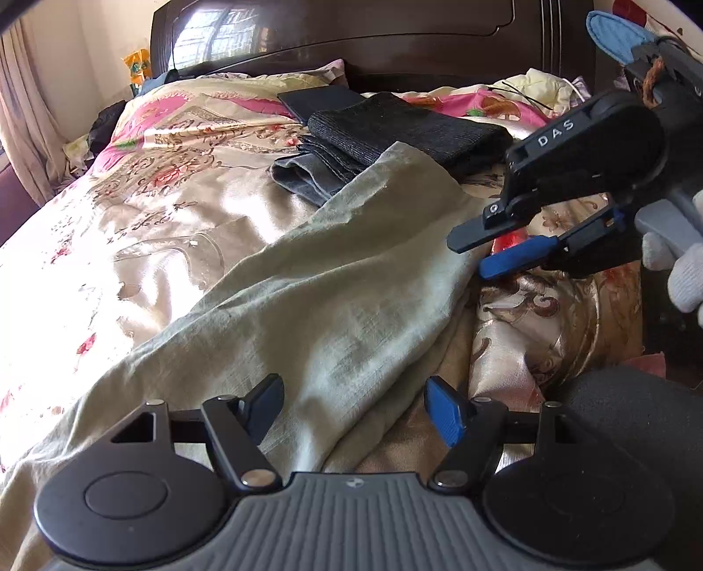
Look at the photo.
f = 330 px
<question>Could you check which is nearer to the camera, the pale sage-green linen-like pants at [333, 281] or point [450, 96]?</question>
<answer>the pale sage-green linen-like pants at [333, 281]</answer>
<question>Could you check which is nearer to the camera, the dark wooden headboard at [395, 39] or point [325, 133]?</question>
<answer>point [325, 133]</answer>
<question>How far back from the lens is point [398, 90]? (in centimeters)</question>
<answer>68 cm</answer>
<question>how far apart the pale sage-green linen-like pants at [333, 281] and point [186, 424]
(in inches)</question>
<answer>5 in</answer>
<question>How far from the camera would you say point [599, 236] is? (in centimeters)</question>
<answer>16 cm</answer>
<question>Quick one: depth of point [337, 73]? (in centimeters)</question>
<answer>67 cm</answer>
